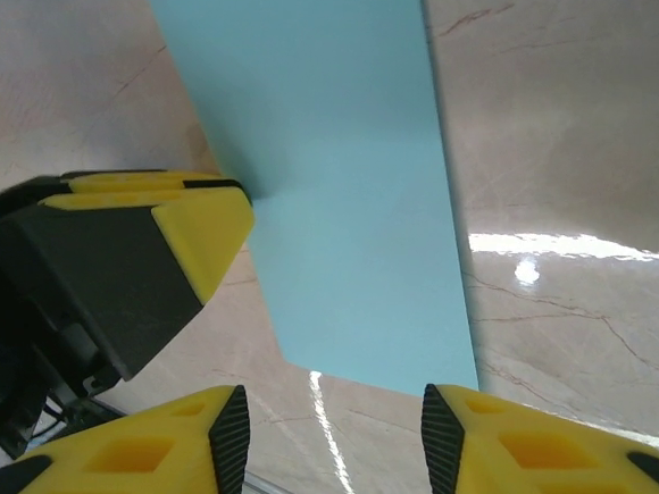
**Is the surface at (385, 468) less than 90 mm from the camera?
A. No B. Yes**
A.

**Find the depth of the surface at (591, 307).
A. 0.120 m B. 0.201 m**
A.

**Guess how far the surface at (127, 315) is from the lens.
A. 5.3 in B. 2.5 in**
A.

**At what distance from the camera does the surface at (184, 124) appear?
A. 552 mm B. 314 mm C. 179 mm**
C.

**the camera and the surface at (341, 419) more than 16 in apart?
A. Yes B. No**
B.

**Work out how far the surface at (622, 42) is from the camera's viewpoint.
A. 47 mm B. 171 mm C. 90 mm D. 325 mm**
C.

